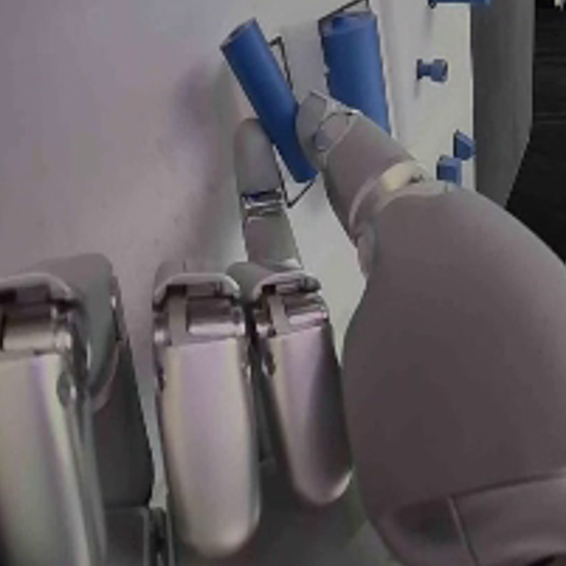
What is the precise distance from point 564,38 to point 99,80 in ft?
8.160

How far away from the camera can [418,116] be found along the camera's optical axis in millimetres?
243

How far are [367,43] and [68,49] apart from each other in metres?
0.114

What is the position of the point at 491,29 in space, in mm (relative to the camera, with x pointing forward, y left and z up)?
(347, -235, 233)

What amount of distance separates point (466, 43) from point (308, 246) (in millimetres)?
237

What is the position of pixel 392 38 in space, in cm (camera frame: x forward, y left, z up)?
(19.9, -6.3, 11.8)

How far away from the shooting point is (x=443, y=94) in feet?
0.879

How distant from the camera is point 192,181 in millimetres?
138

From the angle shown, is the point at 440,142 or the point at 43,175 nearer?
the point at 43,175

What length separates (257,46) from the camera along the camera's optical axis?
0.374 ft

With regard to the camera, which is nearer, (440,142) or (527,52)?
(440,142)

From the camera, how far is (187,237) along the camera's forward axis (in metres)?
0.143

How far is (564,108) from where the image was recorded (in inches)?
49.94

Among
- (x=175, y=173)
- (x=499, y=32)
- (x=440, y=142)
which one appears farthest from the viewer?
(x=499, y=32)

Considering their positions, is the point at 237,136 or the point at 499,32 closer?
the point at 237,136

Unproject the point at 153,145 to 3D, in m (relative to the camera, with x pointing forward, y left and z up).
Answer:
(0.124, 0.045, 0.036)

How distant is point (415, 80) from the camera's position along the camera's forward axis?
0.228 m

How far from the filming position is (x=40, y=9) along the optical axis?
87 mm

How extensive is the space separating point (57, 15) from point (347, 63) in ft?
0.361

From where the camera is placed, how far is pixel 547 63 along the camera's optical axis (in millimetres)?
1500

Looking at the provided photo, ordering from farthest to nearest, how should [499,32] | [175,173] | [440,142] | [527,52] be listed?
[527,52] > [499,32] > [440,142] > [175,173]

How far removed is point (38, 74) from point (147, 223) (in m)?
0.054

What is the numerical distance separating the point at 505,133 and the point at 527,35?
19.3 cm
